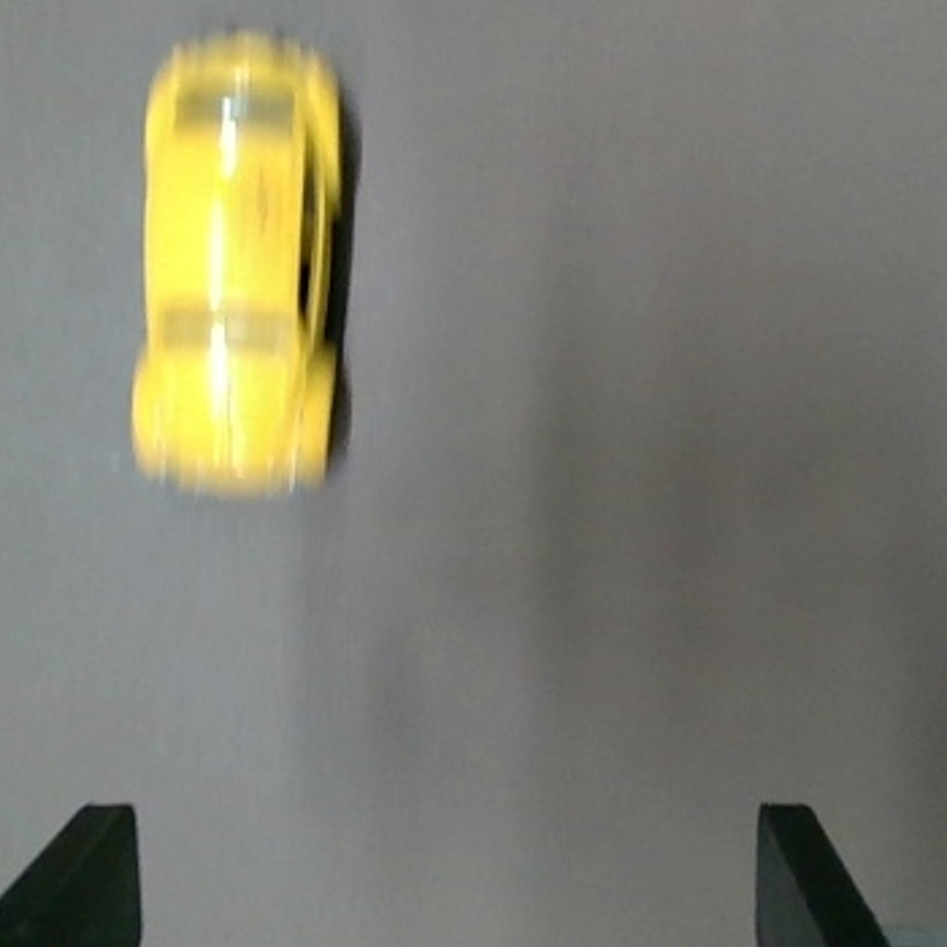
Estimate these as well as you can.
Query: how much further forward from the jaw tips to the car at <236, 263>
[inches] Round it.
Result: About 3 in
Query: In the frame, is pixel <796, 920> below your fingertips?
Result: Yep
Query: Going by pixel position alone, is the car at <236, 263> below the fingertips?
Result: Nope
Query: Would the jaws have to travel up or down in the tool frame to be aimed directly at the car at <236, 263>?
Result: Up
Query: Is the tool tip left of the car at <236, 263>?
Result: Nope
